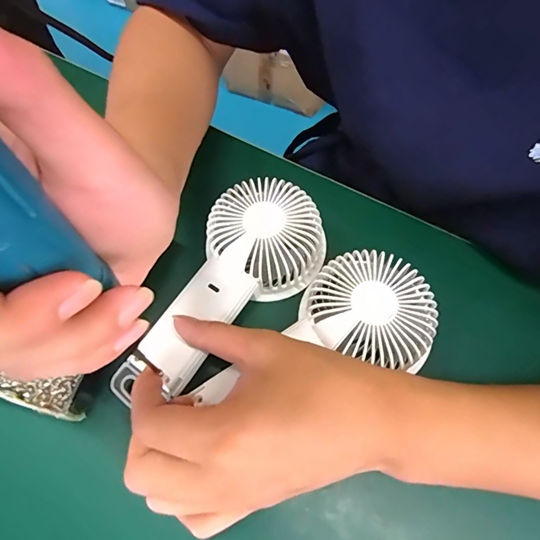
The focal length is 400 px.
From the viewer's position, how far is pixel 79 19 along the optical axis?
1.650 m

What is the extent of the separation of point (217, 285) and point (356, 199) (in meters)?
0.149

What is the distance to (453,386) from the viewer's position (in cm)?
20.9

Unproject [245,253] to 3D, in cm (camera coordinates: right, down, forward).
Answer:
(-1.6, -1.2, 26.6)

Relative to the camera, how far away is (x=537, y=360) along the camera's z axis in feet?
0.864

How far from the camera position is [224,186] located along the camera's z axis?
13.65 inches

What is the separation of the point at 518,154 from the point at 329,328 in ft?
0.498

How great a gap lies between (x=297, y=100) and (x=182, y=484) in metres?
1.374

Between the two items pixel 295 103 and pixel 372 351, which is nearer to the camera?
pixel 372 351

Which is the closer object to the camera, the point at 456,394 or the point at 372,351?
the point at 456,394

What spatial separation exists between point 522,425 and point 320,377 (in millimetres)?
97

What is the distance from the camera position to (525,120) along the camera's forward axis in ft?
0.712

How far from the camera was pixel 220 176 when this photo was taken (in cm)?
34.6

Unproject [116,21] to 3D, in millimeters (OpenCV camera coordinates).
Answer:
(-712, -1153, 1787)

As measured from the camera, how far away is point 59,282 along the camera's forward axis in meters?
0.121

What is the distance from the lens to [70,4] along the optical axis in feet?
5.240

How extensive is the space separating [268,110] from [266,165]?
110.3 centimetres

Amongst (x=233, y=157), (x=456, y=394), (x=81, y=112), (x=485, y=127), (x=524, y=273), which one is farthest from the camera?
(x=233, y=157)

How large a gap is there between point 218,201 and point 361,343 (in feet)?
0.452

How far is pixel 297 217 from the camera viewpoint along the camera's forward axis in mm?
277

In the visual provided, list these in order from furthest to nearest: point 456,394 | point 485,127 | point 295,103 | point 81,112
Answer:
1. point 295,103
2. point 485,127
3. point 456,394
4. point 81,112

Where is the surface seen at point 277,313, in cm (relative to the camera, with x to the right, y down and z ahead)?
(0.5, 3.1, 28.9)

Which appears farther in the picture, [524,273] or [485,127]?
[524,273]
